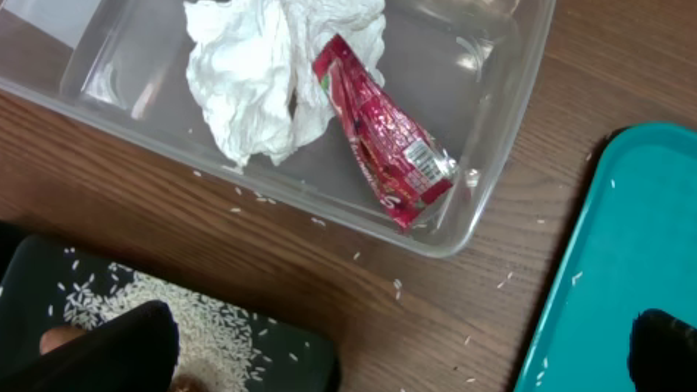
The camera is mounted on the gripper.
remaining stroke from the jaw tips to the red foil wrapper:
9.5 inches
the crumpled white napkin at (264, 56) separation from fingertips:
11.6 inches
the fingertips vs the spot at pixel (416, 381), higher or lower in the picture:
higher
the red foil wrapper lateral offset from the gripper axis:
left by 0.7 inches
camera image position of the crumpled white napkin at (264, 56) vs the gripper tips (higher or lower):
higher
